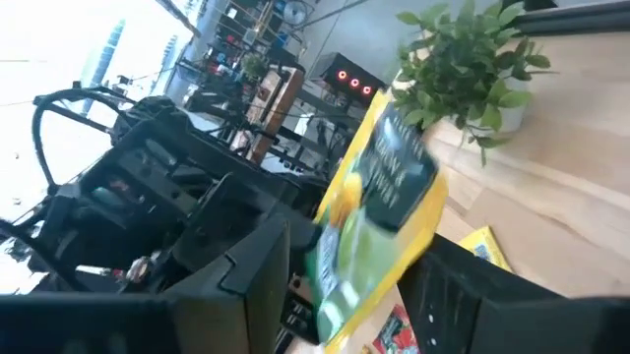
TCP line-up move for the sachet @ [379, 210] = right by 9 millimetres, then up by 12 millimetres
